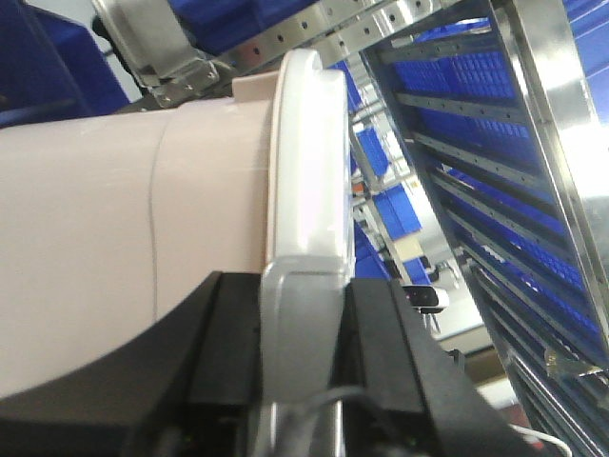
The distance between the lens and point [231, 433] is 73 millimeters.
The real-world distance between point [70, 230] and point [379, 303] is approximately 104 millimeters.
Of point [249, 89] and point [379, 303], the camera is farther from point [249, 89].
